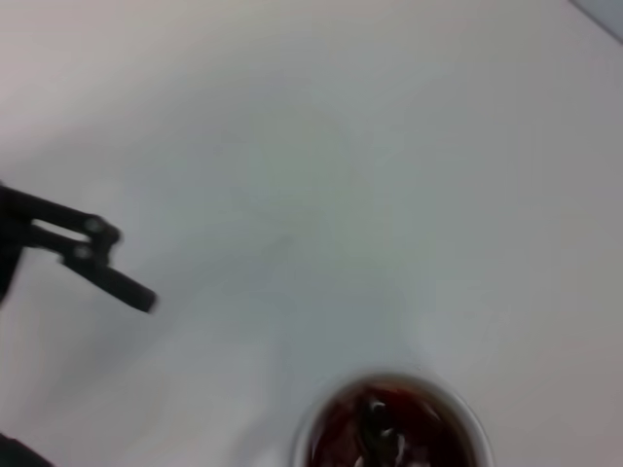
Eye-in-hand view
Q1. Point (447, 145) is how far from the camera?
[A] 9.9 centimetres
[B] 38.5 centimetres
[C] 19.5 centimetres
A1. B

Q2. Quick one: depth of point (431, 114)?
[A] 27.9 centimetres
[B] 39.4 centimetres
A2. B

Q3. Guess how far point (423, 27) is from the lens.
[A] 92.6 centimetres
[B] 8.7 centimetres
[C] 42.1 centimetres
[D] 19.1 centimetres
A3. C

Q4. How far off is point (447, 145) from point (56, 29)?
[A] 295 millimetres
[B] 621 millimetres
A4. A

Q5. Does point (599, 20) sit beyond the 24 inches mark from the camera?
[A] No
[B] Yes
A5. A

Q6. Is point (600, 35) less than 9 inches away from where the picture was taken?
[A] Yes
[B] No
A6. B

